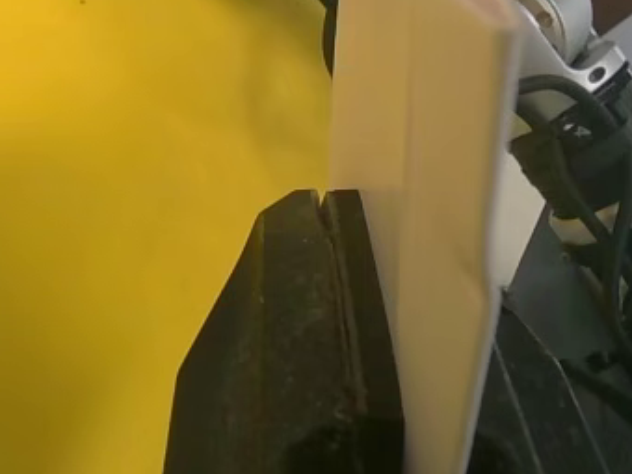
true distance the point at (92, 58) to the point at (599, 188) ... 8.0 inches
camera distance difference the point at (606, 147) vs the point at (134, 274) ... 3.6 inches
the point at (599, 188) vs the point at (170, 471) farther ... the point at (599, 188)
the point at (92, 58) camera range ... 9.0 inches
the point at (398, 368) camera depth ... 2.5 inches
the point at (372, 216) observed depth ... 2.9 inches
